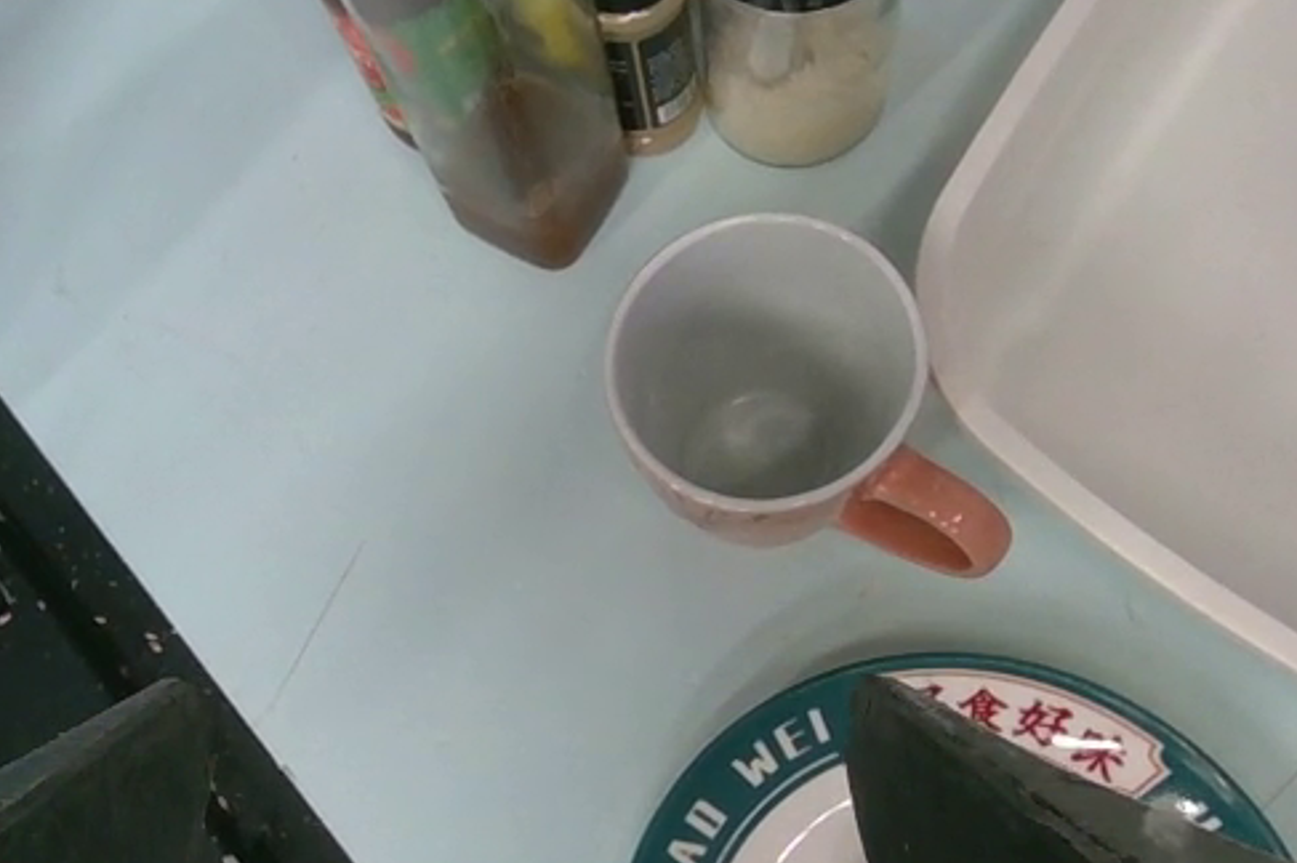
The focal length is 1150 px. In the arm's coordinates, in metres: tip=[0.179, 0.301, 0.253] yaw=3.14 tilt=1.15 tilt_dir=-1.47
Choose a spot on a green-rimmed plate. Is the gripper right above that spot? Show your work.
Green-rimmed plate: pixel (749, 856)
Spot straight below the gripper: (673, 791)
Offset right in the picture ≈ 0.022 m
Offset up in the picture ≈ -0.020 m
Picture right, in the arm's axes = (cos(yaw), sin(yaw)) = (cos(3.14), sin(3.14)) = (-1.000, 0.002)
Picture up, in the arm's axes = (-sin(yaw), cos(yaw)) = (-0.002, -1.000)
Move = offset right · picture right + offset up · picture up = 0.022 · (-1.000, 0.002) + (-0.020) · (-0.002, -1.000) = (-0.022, 0.020) m
Goal = tip + move = (0.179, 0.301) + (-0.022, 0.020) = (0.157, 0.321) m
Length of the move = √((-0.022)² + 0.020²) = 0.030 m
Lined up (within 0.02 m)? 0.030 ≥ 0.02, so no
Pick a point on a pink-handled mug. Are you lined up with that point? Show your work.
Pink-handled mug: pixel (765, 347)
Spot straight below the gripper: (673, 791)
Offset right in the picture ≈ 0.035 m
Offset up in the picture ≈ 0.132 m
Picture right, in the arm's axes = (cos(yaw), sin(yaw)) = (cos(3.14), sin(3.14)) = (-1.000, 0.002)
Picture up, in the arm's axes = (-sin(yaw), cos(yaw)) = (-0.002, -1.000)
Move = offset right · picture right + offset up · picture up = 0.035 · (-1.000, 0.002) + 0.132 · (-0.002, -1.000) = (-0.035, -0.132) m
Goal = tip + move = (0.179, 0.301) + (-0.035, -0.132) = (0.144, 0.169) m
Length of the move = √((-0.035)² + (-0.132)²) = 0.137 m
Lined up (within 0.02 m)? 0.137 ≥ 0.02, so no
